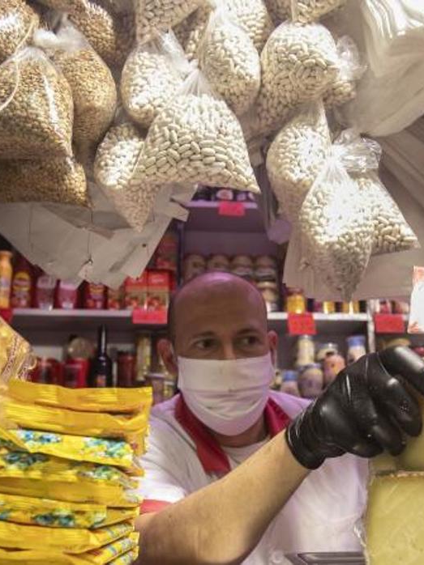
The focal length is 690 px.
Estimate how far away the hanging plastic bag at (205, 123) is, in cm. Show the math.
Edges: (198, 69), (198, 186)
Physical size ≈ 20.0 cm
Size in the image = 186 - 69 = 117 px
Distance from the camera = focal length * physical size / size in the image = 690 * 20.0 / 117 = 117.9 cm
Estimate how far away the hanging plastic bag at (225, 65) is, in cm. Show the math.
Edges: (214, 0), (238, 116)
Physical size ≈ 21.5 cm
Size in the image = sqrt((238 - 214)^2 + (116 - 0)^2) = 118 px
Distance from the camera = focal length * physical size / size in the image = 690 * 21.5 / 118 = 125.7 cm
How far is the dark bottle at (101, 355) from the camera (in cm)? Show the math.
Edges: (101, 326), (101, 387)
Physical size ≈ 30.3 cm
Size in the image = 387 - 326 = 61 px
Distance from the camera = focal length * physical size / size in the image = 690 * 30.3 / 61 = 342.7 cm
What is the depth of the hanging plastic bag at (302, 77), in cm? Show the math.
Edges: (278, 25), (278, 128)
Physical size ≈ 18.4 cm
Size in the image = 128 - 25 = 103 px
Distance from the camera = focal length * physical size / size in the image = 690 * 18.4 / 103 = 123.3 cm
